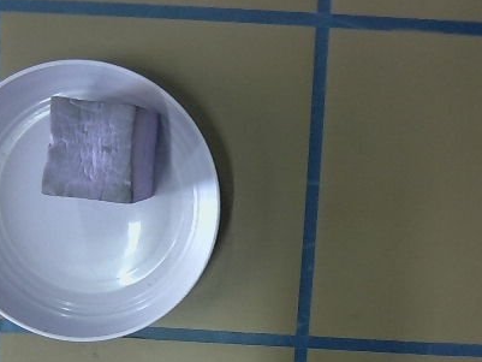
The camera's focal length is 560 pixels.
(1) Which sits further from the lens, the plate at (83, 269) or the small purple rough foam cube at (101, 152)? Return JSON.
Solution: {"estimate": "plate"}
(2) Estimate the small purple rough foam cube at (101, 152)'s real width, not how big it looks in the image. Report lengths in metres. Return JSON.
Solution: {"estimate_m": 0.070}
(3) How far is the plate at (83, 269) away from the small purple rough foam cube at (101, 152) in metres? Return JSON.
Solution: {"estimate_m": 0.113}
